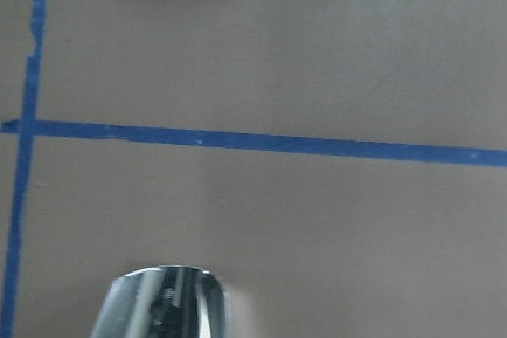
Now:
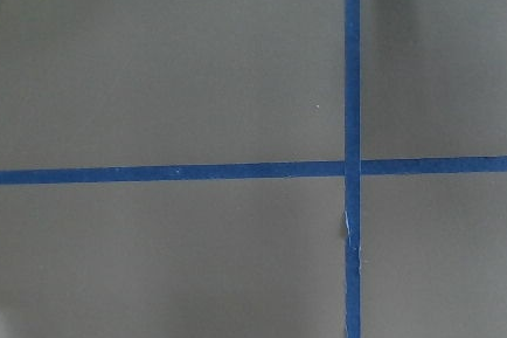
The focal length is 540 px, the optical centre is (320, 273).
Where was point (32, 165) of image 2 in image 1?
[302, 131]
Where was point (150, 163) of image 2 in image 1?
[441, 142]
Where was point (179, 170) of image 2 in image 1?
[474, 153]
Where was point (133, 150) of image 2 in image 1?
[423, 126]
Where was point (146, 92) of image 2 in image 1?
[444, 63]
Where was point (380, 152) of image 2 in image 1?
out of view
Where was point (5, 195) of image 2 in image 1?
[267, 163]
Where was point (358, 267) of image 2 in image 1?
out of view
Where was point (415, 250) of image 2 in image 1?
out of view
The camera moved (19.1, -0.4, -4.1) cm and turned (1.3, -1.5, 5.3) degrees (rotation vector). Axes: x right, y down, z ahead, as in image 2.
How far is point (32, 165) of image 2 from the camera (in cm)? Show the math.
Match in image 1: (302, 131)
Lens distortion: small
Without the rotation = (302, 131) rotated by (-1.3, 1.5, -5.3) degrees = (304, 146)
Disparity in x = 304 - 32 = 272 px
Pixels from centre = 304 - 320 = -16 px
Depth = (focal length * move right - pixels from centre * move ahead) / disparity = (540 * 19.1 - (-16) * (-4.1)) / 272 = (10314 - 65.6) / 272 = 10248.4 / 272 = 37.7 cm
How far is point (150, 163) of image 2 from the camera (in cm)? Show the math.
Match in image 1: (441, 142)
Lens distortion: small
Without the rotation = (441, 142) rotated by (-1.3, 1.5, -5.3) degrees = (443, 143)
Disparity in x = 443 - 150 = 293 px
Pixels from centre = 443 - 320 = 123 px
Depth = (focal length * move right - pixels from centre * move ahead) / disparity = (540 * 19.1 - 123 * (-4.1)) / 293 = (10314 - (-504.3)) / 293 = 10818.3 / 293 = 36.9 cm
